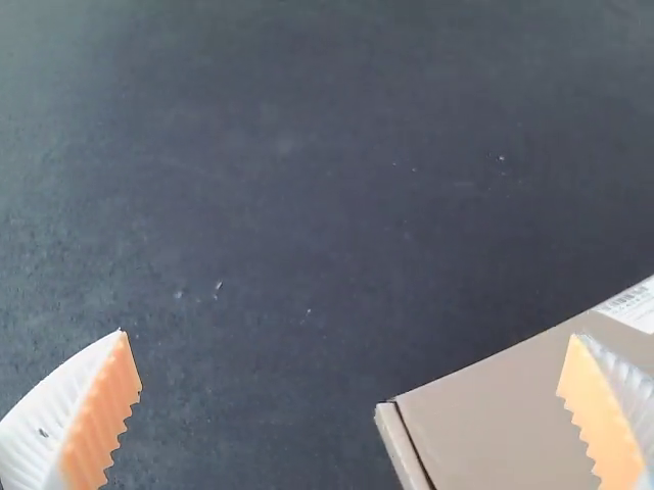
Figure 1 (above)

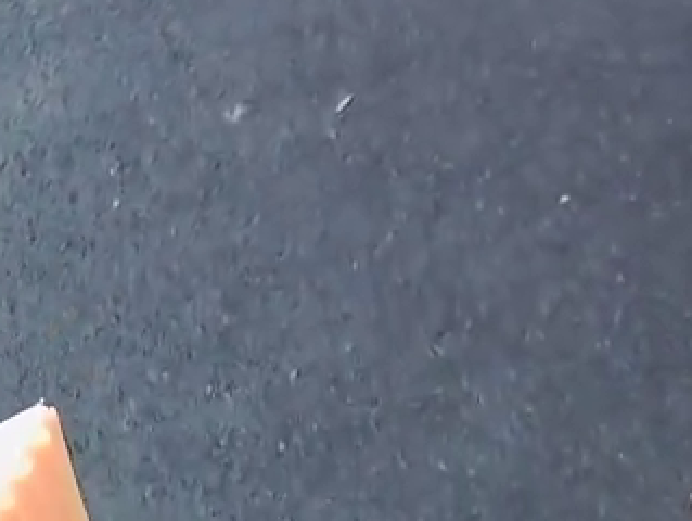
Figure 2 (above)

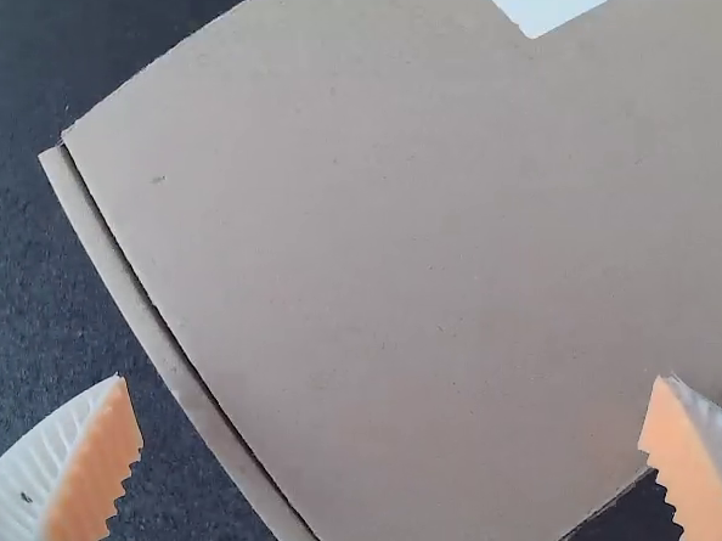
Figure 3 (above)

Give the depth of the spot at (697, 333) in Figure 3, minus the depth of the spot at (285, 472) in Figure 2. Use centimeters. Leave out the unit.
-14.7
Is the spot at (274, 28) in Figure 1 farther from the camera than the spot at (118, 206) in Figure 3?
Yep
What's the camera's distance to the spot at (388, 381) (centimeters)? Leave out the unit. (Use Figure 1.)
30.1
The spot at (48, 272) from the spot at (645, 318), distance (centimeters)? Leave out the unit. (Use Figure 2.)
13.9
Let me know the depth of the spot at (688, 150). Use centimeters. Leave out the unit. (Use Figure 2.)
27.3
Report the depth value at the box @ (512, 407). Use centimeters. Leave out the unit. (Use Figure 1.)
20.8
